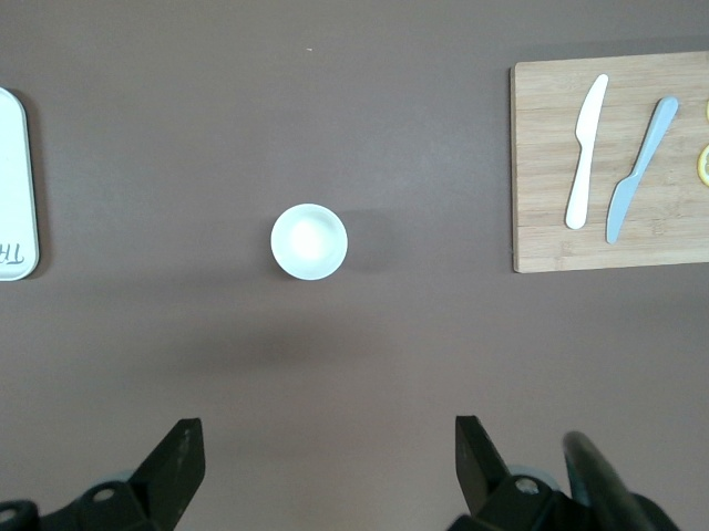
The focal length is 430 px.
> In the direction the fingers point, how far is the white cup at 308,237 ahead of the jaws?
~0.295 metres
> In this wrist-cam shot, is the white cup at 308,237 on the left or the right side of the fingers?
Left
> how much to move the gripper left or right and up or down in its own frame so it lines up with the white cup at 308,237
Left by 0.037 metres; up by 0.058 metres
